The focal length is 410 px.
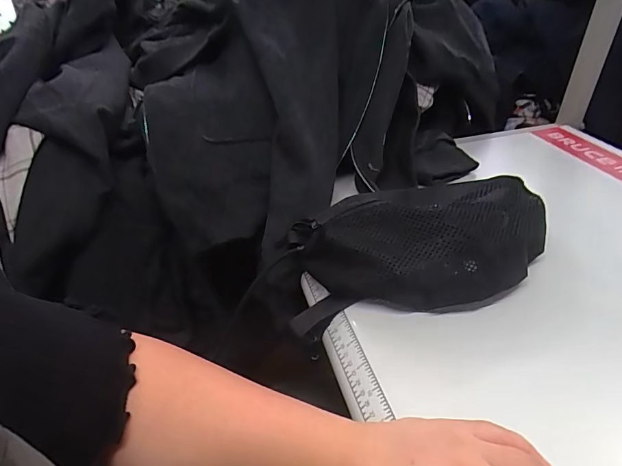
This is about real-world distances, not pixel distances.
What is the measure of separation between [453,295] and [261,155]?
0.276 m

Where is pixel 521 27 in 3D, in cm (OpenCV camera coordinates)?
(45.9, -44.7, 90.3)

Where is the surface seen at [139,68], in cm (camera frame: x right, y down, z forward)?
(-25.3, -24.3, 61.2)

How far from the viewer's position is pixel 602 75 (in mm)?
708

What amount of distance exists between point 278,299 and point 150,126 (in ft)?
0.884

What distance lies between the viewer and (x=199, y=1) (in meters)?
0.584

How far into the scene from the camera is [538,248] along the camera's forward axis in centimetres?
42.1

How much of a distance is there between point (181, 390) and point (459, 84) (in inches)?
25.79

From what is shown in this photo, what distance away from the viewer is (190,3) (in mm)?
607

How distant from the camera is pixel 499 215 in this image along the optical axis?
397 mm

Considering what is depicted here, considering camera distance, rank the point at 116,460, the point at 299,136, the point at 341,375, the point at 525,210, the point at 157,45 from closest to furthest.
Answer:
the point at 116,460
the point at 341,375
the point at 525,210
the point at 299,136
the point at 157,45

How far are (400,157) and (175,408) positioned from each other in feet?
1.448

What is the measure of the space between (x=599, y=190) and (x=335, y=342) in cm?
39.3

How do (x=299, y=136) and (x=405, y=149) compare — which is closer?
(x=299, y=136)

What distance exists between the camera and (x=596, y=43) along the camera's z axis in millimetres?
673

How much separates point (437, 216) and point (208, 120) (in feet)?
0.976

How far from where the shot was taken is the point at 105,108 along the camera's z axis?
533 mm

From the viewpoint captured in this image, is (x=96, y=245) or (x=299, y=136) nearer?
(x=299, y=136)

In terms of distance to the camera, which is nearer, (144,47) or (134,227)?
(134,227)

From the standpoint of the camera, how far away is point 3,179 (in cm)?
50.1

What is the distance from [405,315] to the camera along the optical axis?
0.393 m

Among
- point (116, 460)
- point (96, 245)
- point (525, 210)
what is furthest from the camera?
point (96, 245)

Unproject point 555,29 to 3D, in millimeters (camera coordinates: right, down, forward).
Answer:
(504, -418, 853)
